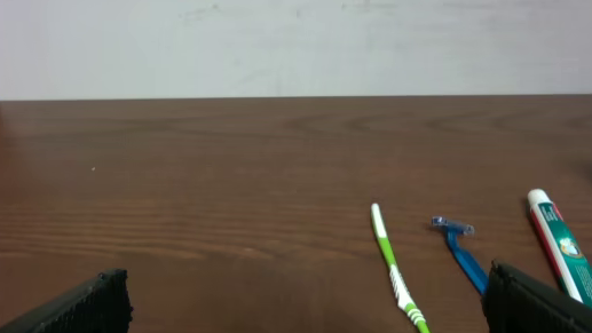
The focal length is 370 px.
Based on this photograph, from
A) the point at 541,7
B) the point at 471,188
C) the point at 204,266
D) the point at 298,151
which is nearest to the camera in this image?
the point at 204,266

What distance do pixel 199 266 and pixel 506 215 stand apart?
0.956 ft

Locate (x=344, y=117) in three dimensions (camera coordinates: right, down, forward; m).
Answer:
(0.071, -0.073, 0.548)

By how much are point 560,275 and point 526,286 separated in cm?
26.4

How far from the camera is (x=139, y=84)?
2.004 ft

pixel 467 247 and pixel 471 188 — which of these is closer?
pixel 467 247

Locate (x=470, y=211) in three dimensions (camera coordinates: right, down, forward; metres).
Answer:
(0.172, 0.044, 0.365)

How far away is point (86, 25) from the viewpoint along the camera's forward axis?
1.835 ft

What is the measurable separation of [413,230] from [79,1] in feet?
1.835

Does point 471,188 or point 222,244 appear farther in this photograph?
point 471,188

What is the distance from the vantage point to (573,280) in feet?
0.904

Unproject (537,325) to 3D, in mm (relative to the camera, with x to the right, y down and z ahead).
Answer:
(49, 32, 75)

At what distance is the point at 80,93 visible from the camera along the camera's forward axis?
2.051 feet

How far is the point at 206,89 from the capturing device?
0.613 meters

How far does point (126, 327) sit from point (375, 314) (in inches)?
8.47

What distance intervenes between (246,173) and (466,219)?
0.783 feet

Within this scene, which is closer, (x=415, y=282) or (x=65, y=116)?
(x=415, y=282)

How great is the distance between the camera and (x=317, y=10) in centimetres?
53.6

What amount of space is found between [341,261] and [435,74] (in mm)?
396

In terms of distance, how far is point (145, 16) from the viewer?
1.798 ft

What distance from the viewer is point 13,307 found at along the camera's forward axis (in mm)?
291

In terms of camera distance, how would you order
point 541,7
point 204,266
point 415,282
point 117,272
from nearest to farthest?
point 117,272, point 415,282, point 204,266, point 541,7

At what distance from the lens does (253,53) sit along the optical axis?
57.4 cm
